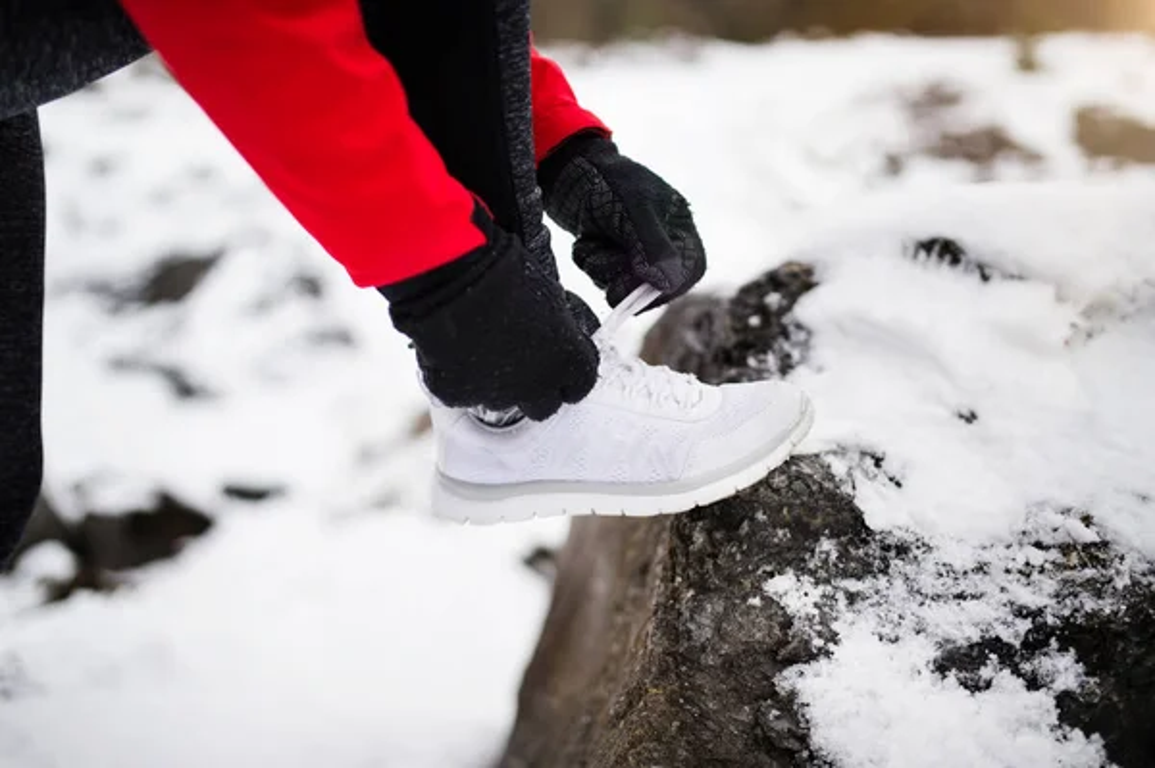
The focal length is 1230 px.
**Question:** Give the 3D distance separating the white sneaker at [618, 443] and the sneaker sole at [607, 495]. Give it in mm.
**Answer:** 44

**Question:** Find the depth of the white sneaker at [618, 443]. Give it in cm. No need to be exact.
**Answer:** 96

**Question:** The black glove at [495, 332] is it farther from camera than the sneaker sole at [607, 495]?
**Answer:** No

